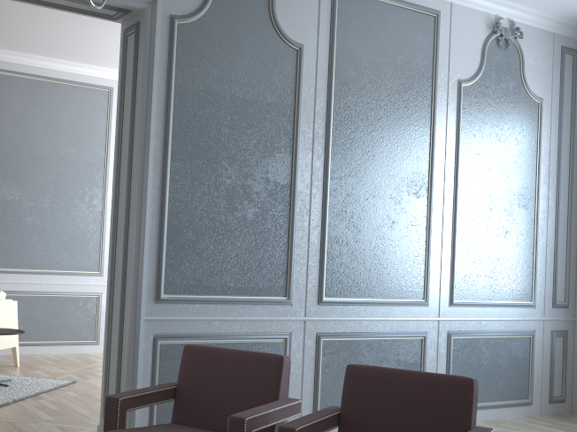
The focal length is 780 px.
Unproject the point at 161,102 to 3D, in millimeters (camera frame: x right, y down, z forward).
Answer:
(-632, -563, 3882)

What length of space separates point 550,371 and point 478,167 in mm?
1558

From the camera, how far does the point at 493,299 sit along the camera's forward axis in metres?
5.23

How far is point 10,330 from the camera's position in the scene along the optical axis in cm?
545

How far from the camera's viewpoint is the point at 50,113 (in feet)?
23.7

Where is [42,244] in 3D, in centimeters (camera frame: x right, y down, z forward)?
(-228, 26, 715)

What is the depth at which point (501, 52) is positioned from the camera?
5.31 metres

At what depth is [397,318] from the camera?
474 cm

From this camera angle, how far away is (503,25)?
5323 mm

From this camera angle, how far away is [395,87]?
4.77 metres

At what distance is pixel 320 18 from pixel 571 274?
2.67 meters

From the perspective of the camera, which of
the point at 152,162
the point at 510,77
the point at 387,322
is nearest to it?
the point at 152,162

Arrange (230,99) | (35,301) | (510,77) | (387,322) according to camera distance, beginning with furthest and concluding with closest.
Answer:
(35,301) > (510,77) > (387,322) > (230,99)

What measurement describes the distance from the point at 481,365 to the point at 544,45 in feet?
7.37

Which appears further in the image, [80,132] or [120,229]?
[80,132]

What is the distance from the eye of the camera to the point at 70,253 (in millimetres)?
7300

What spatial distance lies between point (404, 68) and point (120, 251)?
6.85 feet

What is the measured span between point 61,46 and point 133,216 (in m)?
3.49

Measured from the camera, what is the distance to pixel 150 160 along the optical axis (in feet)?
12.6

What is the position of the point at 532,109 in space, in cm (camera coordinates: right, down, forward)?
(166, -73, 548)

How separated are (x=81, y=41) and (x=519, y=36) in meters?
3.49

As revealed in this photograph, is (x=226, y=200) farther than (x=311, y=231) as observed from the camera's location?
No

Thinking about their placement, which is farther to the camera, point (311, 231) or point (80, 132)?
point (80, 132)
